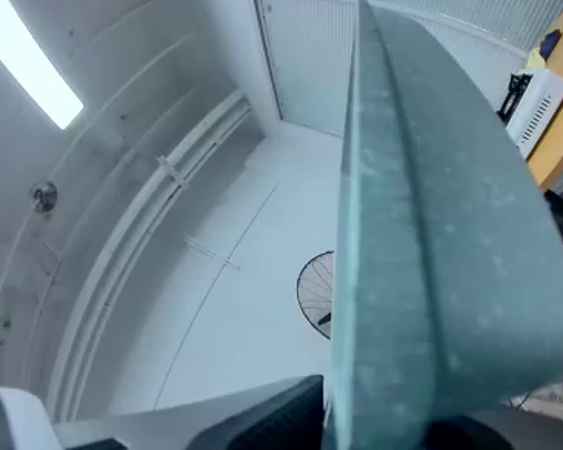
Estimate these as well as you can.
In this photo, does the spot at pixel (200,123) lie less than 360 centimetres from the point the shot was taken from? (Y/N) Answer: Y
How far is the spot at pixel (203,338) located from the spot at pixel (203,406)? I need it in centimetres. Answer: 180.0 centimetres
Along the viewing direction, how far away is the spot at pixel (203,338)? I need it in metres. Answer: 1.612 metres
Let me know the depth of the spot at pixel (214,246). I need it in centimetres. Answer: 187.9 centimetres
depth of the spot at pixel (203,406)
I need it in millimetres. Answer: 66 millimetres
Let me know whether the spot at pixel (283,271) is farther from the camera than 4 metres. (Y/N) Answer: N
